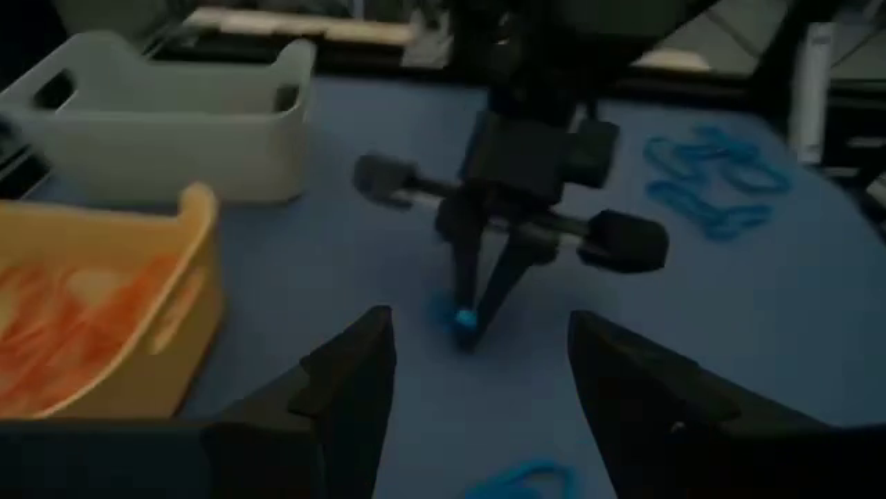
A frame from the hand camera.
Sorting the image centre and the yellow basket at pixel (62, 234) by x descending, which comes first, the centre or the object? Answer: the centre
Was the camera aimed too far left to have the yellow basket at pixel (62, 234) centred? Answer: no
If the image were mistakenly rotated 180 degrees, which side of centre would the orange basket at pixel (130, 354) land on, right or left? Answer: right
